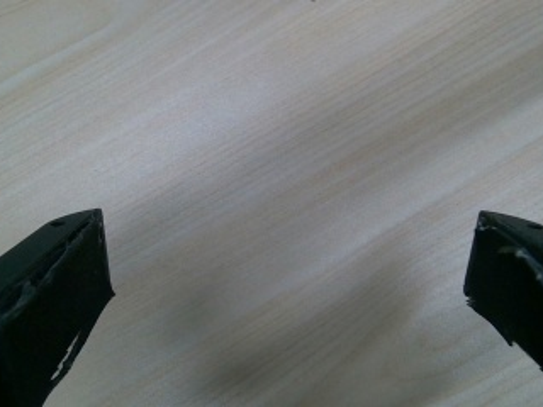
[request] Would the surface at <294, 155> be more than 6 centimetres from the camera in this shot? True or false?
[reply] True.
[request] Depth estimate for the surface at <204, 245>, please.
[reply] 12.7 centimetres.
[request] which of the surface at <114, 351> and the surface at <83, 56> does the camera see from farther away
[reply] The surface at <83, 56>.
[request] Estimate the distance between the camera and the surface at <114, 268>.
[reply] 12.5 centimetres.
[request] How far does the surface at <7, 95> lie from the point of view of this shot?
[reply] 13.9 centimetres.
